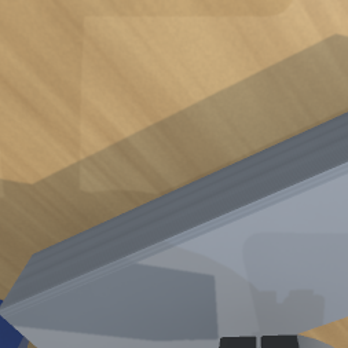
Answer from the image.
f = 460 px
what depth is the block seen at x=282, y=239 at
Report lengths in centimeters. 8.1 centimeters.
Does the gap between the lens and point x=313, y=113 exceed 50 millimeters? Yes.
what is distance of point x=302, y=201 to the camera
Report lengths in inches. 3.0 inches.
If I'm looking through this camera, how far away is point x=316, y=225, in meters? 0.078 meters.
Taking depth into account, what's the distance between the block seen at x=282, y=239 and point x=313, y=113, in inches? 1.1 inches.
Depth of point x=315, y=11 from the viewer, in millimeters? 82 millimeters.
